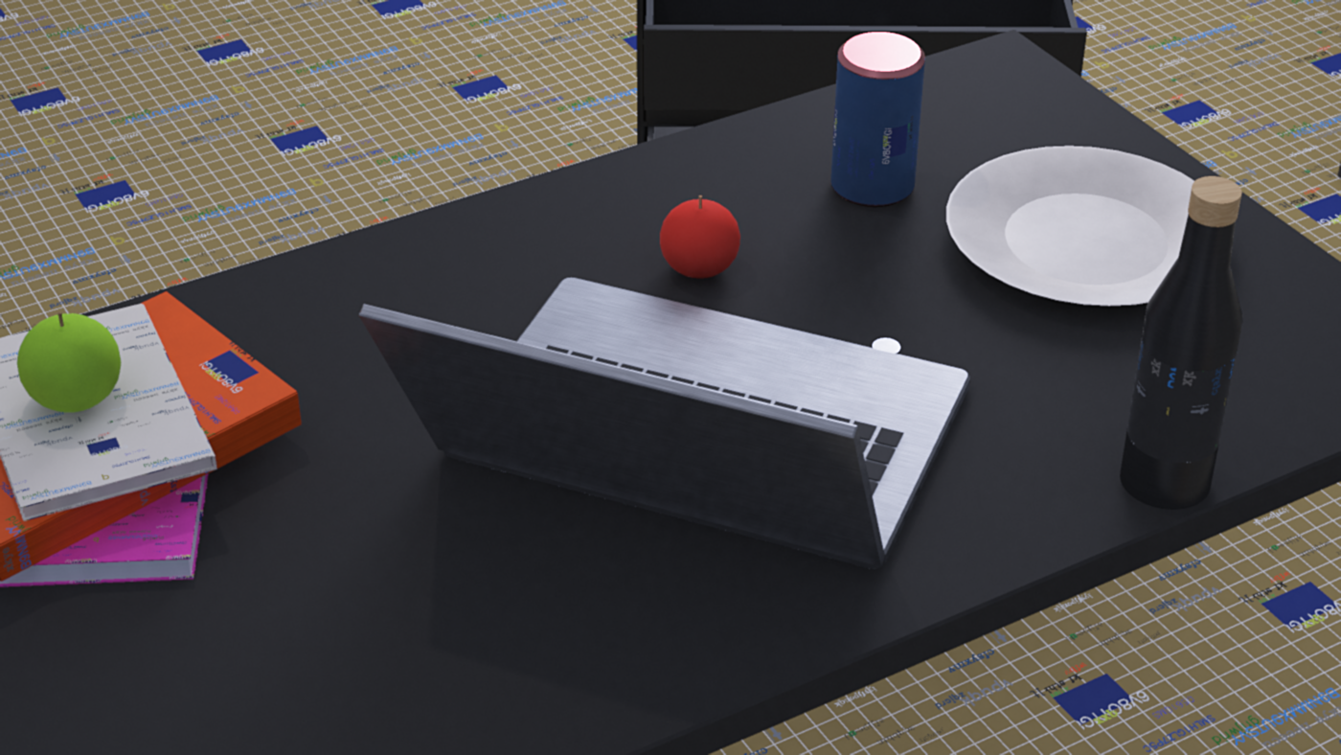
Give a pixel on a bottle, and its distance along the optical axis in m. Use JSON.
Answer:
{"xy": [1186, 359], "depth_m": 1.456}

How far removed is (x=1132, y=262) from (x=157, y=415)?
0.729 metres

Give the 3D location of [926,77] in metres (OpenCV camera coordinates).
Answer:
(0.217, -0.254, 1.969)

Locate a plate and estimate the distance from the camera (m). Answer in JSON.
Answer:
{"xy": [1073, 222], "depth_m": 1.789}

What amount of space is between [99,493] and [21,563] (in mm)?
64

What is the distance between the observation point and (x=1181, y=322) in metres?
1.446

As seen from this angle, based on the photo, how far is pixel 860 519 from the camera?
1.415 meters

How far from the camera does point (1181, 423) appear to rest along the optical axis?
4.875ft

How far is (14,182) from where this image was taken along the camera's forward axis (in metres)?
3.539

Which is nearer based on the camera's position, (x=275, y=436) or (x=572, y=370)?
(x=572, y=370)

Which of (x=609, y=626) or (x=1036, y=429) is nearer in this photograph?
(x=609, y=626)

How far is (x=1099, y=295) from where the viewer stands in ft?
5.569

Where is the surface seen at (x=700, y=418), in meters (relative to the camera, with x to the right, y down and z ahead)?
(0.018, 0.024, 1.357)

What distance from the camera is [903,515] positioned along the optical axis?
59.40 inches

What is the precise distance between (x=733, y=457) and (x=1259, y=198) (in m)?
2.313

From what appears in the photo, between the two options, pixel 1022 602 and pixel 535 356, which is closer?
pixel 535 356

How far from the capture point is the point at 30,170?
3567mm

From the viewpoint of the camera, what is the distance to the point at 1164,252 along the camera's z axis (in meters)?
1.758

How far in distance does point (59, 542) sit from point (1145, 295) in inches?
30.81
